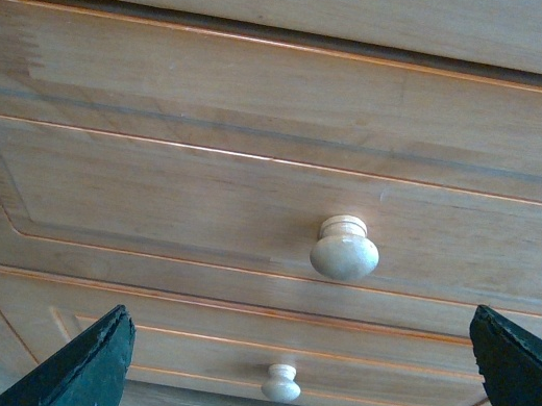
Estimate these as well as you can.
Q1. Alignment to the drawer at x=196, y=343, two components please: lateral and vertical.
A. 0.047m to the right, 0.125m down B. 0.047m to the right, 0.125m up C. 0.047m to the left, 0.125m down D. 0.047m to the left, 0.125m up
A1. C. 0.047m to the left, 0.125m down

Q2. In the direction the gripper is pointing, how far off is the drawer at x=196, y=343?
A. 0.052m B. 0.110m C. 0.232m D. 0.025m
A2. B. 0.110m

